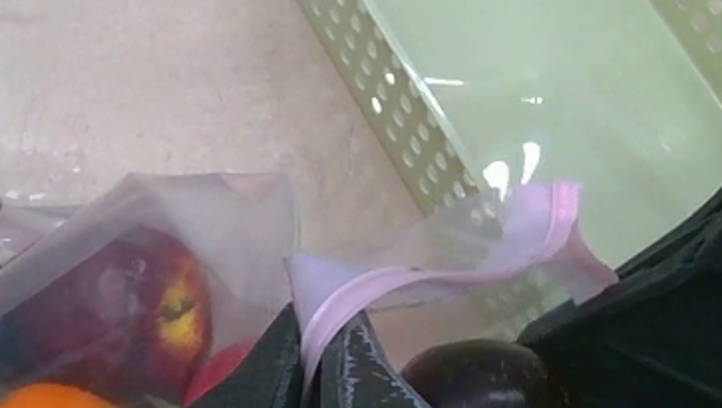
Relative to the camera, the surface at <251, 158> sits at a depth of 0.40 m.
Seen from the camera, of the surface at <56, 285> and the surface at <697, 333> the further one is the surface at <56, 285>.
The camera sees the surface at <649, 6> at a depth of 0.48 m.
